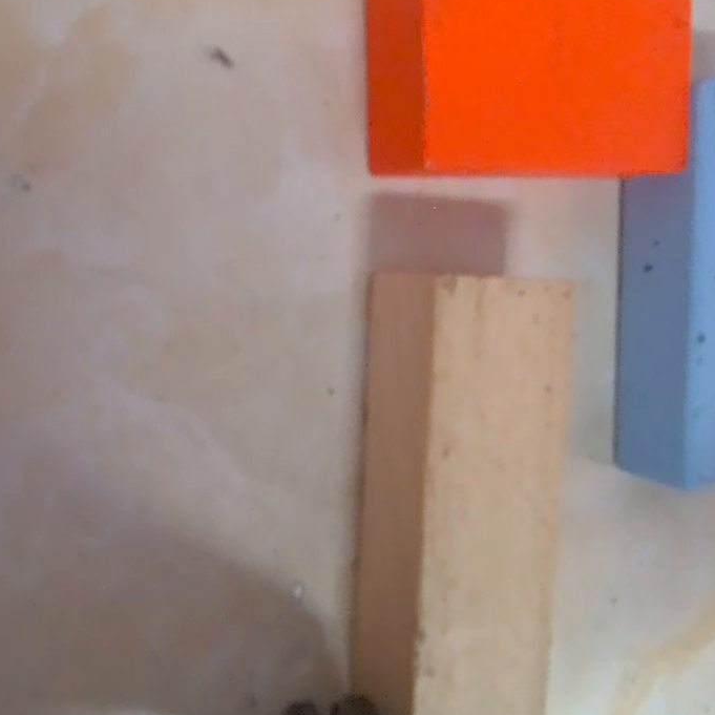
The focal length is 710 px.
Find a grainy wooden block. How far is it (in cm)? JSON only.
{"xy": [470, 339], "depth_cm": 8.6}
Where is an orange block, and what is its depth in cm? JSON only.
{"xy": [526, 55], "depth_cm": 8.8}
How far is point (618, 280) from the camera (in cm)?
12.0
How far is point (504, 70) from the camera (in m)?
0.086
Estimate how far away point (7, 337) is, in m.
0.073
